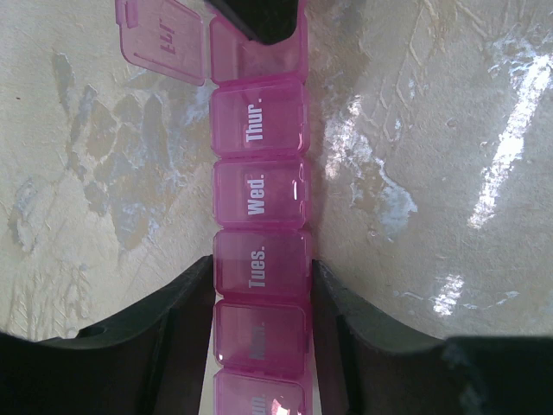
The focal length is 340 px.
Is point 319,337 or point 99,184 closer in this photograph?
point 319,337

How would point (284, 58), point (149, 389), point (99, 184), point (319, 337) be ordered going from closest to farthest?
point (149, 389)
point (319, 337)
point (284, 58)
point (99, 184)

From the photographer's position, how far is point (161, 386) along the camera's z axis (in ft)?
0.25

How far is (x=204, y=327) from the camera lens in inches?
4.60

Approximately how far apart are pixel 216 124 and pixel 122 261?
0.10 metres

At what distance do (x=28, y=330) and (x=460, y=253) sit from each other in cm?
25.3

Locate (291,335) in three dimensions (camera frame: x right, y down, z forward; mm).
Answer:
(4, 47, 127)

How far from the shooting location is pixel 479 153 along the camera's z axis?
128mm

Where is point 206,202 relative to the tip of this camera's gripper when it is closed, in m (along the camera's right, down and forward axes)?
(-0.029, -0.028, 0.017)

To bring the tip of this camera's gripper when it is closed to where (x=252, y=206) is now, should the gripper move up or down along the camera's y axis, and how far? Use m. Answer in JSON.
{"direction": "up", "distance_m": 0.026}

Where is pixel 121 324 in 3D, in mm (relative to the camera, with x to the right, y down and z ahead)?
(-37, 26, 77)

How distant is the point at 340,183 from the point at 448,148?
0.146 ft

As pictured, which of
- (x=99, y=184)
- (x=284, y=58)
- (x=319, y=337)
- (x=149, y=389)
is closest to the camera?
(x=149, y=389)

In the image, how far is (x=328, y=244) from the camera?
14.9cm

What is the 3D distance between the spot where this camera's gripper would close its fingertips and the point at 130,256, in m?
0.08

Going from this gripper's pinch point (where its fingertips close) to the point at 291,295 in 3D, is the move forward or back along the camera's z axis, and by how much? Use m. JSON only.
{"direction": "back", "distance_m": 0.020}

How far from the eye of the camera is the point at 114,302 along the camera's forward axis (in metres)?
0.19

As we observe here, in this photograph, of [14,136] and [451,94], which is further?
[14,136]

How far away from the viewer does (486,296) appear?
13.3 centimetres

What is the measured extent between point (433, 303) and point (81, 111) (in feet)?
0.66

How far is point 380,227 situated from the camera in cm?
14.2

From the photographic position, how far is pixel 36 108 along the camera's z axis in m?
0.19

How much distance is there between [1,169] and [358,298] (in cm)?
22.9

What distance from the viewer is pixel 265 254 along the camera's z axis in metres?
0.13

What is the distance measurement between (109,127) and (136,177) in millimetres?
31

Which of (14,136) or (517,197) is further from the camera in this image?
(14,136)

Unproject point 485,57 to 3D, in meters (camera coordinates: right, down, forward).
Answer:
(0.076, -0.057, 0.125)
